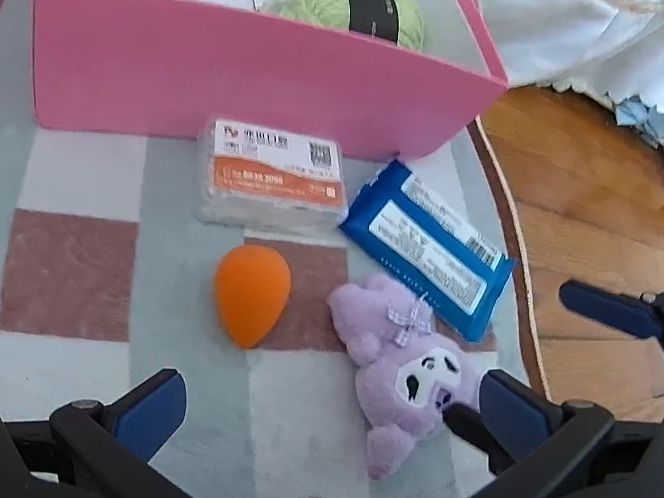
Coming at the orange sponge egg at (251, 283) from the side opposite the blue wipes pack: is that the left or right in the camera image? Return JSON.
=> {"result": "left"}
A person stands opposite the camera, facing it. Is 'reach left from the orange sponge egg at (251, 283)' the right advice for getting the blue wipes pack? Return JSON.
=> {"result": "yes"}
